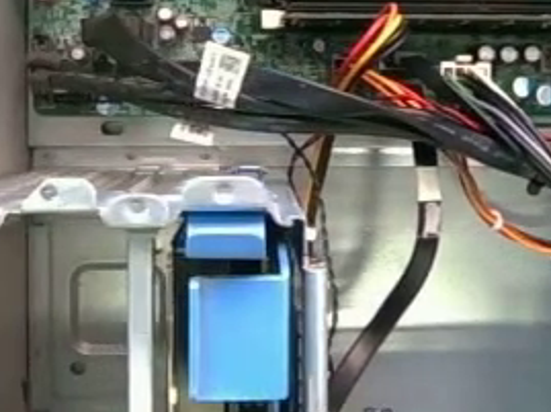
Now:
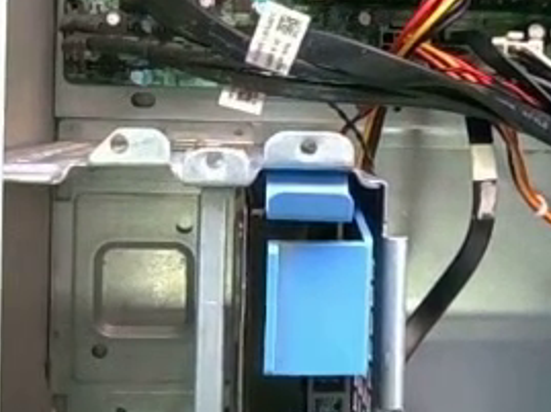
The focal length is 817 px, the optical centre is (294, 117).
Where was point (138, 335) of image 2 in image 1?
[113, 352]
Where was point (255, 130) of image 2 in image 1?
[220, 154]
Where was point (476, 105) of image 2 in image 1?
[415, 132]
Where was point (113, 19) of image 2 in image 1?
[78, 54]
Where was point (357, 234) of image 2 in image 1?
[276, 268]
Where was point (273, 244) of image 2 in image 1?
[195, 281]
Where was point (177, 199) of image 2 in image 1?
hidden
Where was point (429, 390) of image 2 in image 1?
[396, 399]
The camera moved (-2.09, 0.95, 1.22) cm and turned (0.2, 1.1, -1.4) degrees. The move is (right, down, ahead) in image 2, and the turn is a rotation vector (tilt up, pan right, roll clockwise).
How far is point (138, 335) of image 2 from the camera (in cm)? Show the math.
Match in image 1: (113, 352)
Lens distortion: small
Without the rotation = (113, 352) rotated by (-0.2, -1.1, 1.4) degrees = (91, 351)
Disparity in x = 91 - 138 = -47 px
Pixels from centre = 91 - 294 = -203 px
Depth = (focal length * move right - pixels from centre * move ahead) / disparity = (817 * (-2.09) - (-203) * 1.22) / (-47) = (-1707.53 - (-247.66)) / (-47) = -1459.87 / (-47) = 31.1 cm
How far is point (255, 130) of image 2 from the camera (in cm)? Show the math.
Match in image 1: (220, 154)
Lens distortion: small
Without the rotation = (220, 154) rotated by (-0.2, -1.1, 1.4) degrees = (203, 155)
Disparity in x = 203 - 255 = -52 px
Pixels from centre = 203 - 294 = -91 px
Depth = (focal length * move right - pixels from centre * move ahead) / disparity = (817 * (-2.09) - (-91) * 1.22) / (-52) = (-1707.53 - (-111.02)) / (-52) = -1596.51 / (-52) = 30.7 cm
